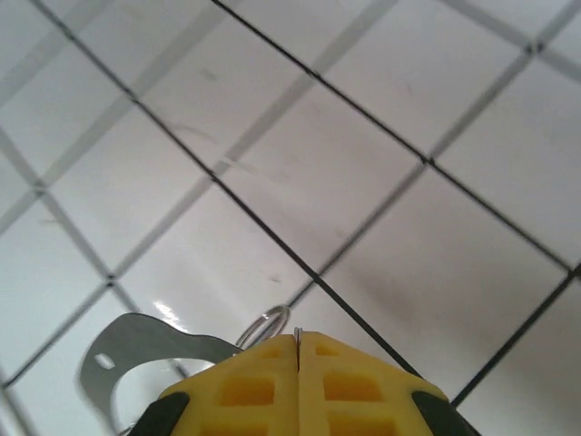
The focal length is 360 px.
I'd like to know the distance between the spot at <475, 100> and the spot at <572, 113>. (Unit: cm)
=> 5.5
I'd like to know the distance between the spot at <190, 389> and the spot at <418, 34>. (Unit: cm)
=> 26.0
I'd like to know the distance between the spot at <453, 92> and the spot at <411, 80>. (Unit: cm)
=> 2.8
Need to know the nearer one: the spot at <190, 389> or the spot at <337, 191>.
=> spot at <190, 389>
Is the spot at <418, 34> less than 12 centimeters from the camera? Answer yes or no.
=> no
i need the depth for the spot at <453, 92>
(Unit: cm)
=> 22.9
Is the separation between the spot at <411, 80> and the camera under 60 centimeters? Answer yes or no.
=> yes
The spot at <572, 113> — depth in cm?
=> 21.3
